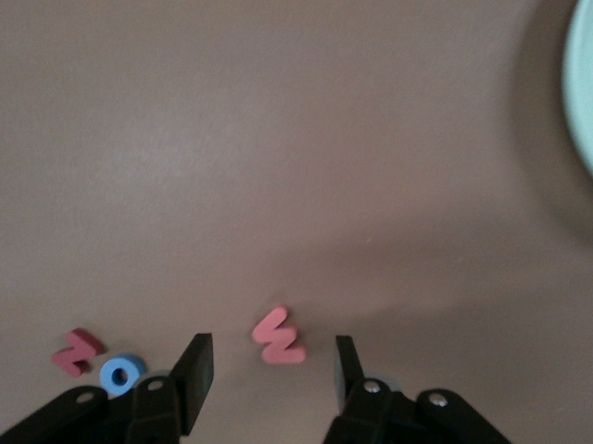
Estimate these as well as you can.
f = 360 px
how far is the round pale mint-green plate near (577,76) in front of gripper along the direction its pointing
Options: 21 millimetres | 6 millimetres | 38 millimetres | 12 millimetres
38 millimetres
In the wrist-mounted camera's picture, how far above or below the tool's aim does the round pale mint-green plate near (577,76) appear?
Options: 134 millimetres up | 134 millimetres down
134 millimetres up
Which direction, left or right, aligns the end effector with the round pale mint-green plate near (577,76)?
Options: left | right
right
